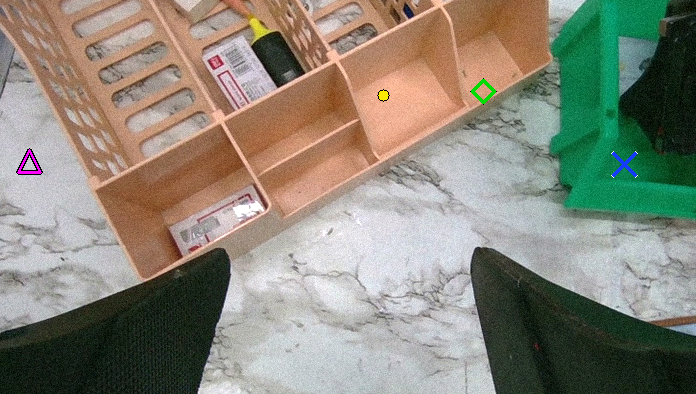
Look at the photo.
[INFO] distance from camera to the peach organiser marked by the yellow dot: 32.7 centimeters
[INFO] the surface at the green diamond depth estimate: 35.4 centimeters
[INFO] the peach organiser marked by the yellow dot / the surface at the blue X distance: 21.8 centimeters
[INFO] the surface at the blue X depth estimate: 34.5 centimeters
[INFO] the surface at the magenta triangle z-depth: 33.6 centimeters
